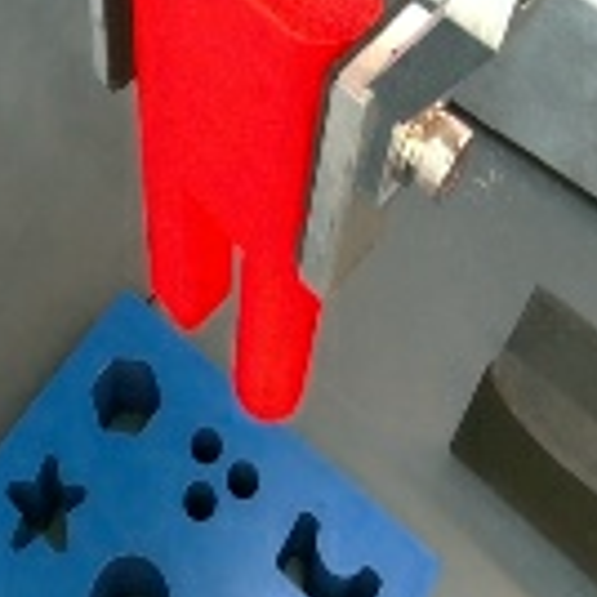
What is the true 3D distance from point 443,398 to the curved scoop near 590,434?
~9.4 centimetres.
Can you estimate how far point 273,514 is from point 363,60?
~30.8 centimetres.
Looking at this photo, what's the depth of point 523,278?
~56.3 centimetres.
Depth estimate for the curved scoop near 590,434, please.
~49.7 centimetres.
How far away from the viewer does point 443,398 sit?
~50.3 centimetres.
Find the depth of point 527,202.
~60.1 centimetres.
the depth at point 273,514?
~39.2 centimetres.
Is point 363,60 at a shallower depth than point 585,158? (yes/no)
Yes.
